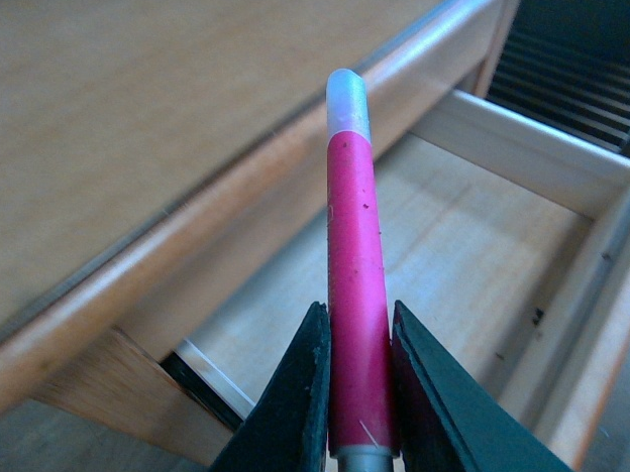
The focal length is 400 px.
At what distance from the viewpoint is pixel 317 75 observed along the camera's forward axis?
21.6 centimetres

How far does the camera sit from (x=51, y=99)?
0.211m

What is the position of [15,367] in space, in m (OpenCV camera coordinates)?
(-0.099, 0.043, 0.131)

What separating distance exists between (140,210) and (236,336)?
187 mm

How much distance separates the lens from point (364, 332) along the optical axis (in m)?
0.091

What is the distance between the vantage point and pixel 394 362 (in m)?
0.088

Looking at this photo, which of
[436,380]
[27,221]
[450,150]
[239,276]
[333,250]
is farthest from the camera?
[450,150]

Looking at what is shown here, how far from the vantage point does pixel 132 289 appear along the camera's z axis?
152 millimetres

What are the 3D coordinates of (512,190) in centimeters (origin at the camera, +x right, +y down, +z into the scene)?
(19.5, -4.5, 39.7)

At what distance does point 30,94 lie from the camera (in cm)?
21.6

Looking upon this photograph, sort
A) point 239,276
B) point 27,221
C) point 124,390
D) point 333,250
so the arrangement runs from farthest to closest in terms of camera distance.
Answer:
point 239,276
point 124,390
point 27,221
point 333,250

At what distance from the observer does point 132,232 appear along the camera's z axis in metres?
0.155

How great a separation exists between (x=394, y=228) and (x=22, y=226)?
0.297 m

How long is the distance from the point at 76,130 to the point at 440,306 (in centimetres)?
27.9

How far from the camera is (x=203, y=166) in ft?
0.576

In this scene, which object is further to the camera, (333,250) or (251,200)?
(251,200)

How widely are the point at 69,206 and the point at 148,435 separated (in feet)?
0.512

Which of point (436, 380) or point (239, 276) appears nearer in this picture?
point (436, 380)

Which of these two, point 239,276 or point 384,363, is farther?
point 239,276

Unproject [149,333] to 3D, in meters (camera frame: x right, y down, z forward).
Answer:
(-0.079, 0.047, 0.191)

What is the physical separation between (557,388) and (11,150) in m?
0.304

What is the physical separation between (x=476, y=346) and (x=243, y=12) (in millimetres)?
291

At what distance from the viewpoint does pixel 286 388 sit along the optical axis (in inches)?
2.82
